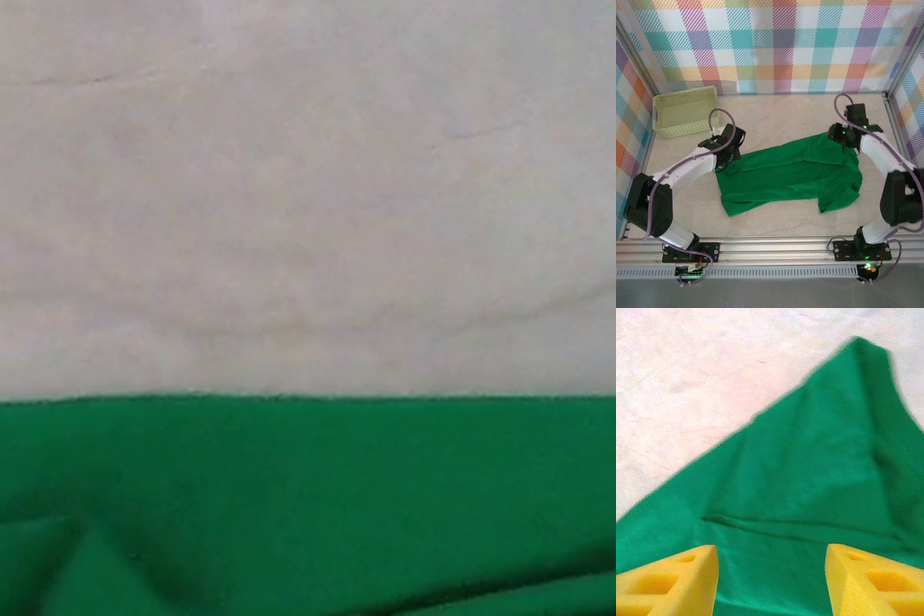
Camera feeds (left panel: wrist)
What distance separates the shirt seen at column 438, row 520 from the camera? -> 20.1 cm.
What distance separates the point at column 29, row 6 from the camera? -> 20.2 cm.
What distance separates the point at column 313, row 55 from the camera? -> 21.4 cm.
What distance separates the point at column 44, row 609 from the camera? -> 18.1 cm.
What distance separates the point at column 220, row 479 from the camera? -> 19.5 cm.
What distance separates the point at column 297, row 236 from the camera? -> 20.7 cm.
